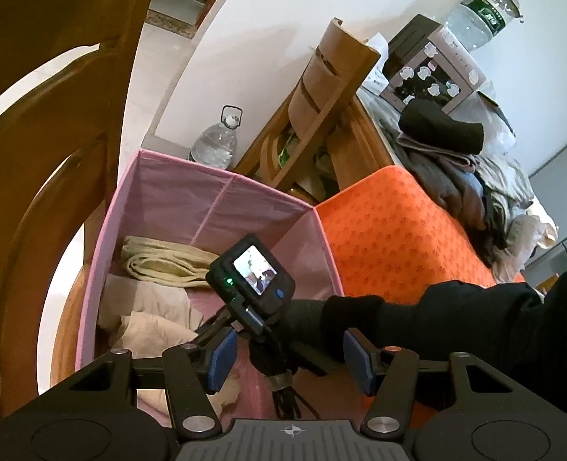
Euclidean distance the orange mat at (389,239) to the wooden chair at (45,134) - 43.3 centimeters
camera-to-point (148,88) distance - 144.4 centimeters
foreground pick, point (178,116) vs the box at (435,71) - the box at (435,71)
true distance point (148,88) to the pink fabric bin at (230,201) - 140.8 centimeters
